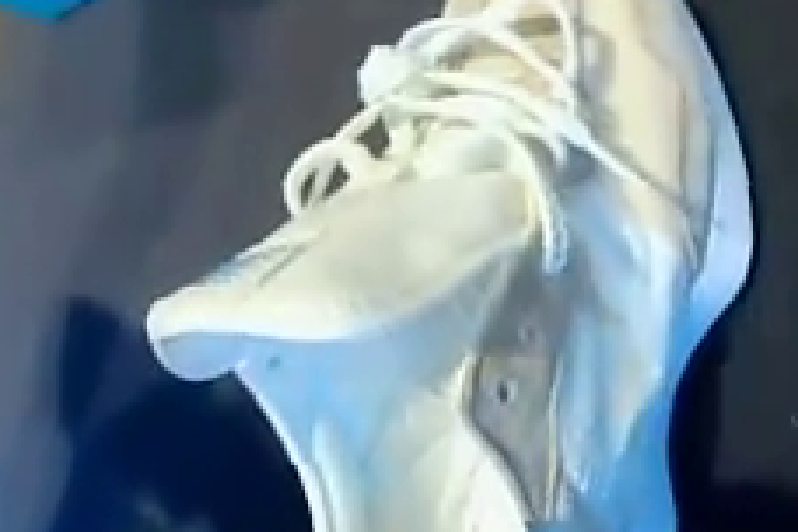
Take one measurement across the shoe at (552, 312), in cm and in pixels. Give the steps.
Actual size: about 15.8 cm
Opposite edges: (269, 416), (752, 239)
Apparent size = sqrt((752 - 269)^2 + (416 - 239)^2) = 514 px
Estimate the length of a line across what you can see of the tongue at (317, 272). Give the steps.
Actual size: about 8.5 cm
Opposite edges: (147, 317), (526, 217)
Apparent size = sqrt((526 - 147)^2 + (317 - 217)^2) = 392 px
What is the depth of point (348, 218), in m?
0.150
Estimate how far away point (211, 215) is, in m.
0.397
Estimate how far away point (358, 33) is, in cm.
34.3
